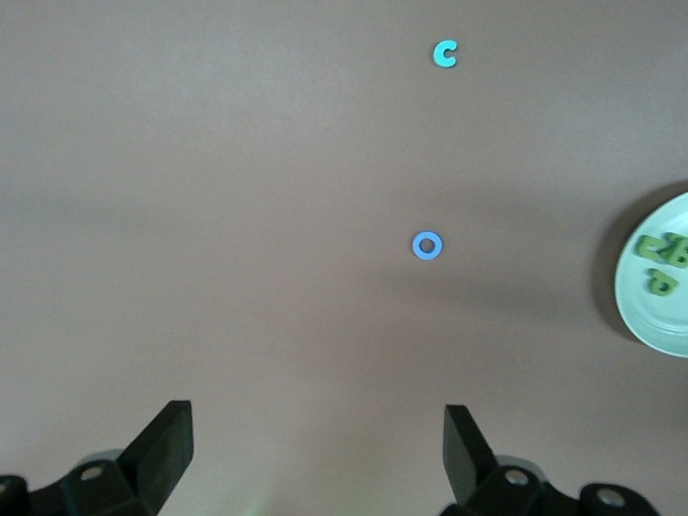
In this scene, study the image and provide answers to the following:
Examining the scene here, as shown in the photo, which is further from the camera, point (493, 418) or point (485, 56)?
point (493, 418)

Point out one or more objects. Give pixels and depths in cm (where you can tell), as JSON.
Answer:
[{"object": "blue ring", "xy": [430, 245]}, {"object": "green letters", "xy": [665, 258], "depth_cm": 46.2}]

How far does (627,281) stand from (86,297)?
659mm

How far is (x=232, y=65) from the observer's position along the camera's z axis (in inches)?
18.10

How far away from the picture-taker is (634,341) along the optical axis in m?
0.51

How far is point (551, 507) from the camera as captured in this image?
99 millimetres

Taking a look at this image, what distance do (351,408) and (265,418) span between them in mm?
120

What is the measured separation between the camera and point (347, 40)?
443 millimetres

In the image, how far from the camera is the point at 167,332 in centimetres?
55.6

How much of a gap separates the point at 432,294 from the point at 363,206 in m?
0.13

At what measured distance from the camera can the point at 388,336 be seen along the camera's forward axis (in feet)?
1.74

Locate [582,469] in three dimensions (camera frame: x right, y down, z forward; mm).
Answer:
(318, 282, 561)

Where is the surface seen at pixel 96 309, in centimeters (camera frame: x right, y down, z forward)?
(-32.3, 6.8, 55.6)

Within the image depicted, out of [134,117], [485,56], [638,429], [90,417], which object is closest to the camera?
[485,56]

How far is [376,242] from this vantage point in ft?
1.64

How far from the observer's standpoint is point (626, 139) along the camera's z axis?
0.45 m

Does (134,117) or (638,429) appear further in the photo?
(638,429)

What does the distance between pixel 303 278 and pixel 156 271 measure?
0.609 ft
